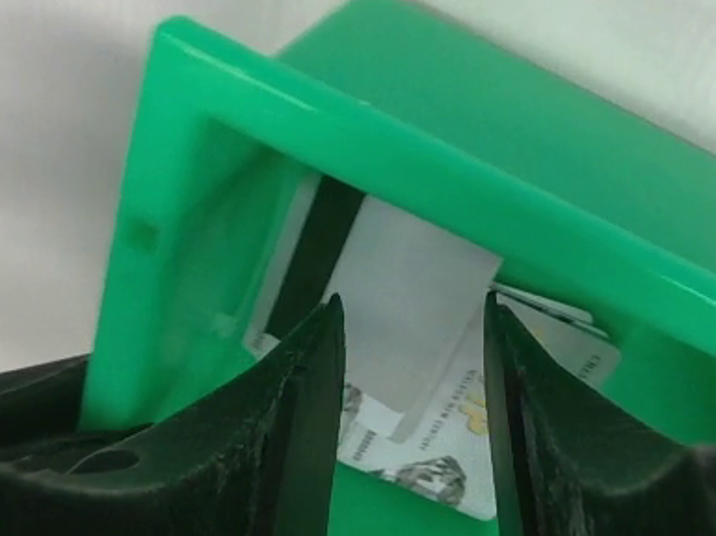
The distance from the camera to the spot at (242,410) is 0.09m.
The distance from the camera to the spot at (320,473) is 0.12m.
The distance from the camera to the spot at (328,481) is 0.13m.
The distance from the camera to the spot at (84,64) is 0.21m.
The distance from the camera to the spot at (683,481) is 0.04m.
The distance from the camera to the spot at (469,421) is 0.20m.
